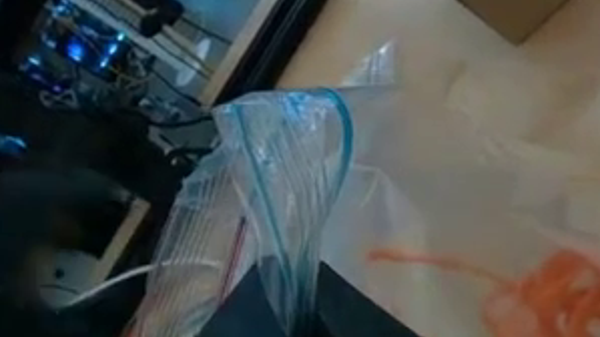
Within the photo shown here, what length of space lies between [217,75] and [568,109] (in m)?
0.459

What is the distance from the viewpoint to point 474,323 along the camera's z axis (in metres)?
0.317

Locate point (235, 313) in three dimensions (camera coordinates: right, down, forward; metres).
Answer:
(-0.008, 0.019, 0.082)

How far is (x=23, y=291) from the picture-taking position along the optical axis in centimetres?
24.4

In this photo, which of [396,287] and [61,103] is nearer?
[396,287]

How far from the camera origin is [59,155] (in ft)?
1.839

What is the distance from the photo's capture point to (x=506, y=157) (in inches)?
14.08

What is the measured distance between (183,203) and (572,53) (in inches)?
15.05

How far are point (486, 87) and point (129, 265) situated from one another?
1.318 feet

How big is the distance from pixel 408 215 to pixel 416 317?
68 mm

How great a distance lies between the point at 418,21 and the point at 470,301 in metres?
0.244

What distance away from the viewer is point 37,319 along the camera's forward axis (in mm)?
242

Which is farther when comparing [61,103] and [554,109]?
[61,103]

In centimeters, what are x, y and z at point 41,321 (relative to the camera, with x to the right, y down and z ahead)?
(-10.1, 6.0, 24.3)

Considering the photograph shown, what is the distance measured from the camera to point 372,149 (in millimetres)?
459

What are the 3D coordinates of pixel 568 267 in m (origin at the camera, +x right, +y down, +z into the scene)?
(0.114, 0.043, 0.295)

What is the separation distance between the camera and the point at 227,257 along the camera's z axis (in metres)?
0.524

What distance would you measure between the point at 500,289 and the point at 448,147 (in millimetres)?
107

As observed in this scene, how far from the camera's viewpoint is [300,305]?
0.086 meters

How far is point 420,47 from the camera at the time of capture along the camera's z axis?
0.478m
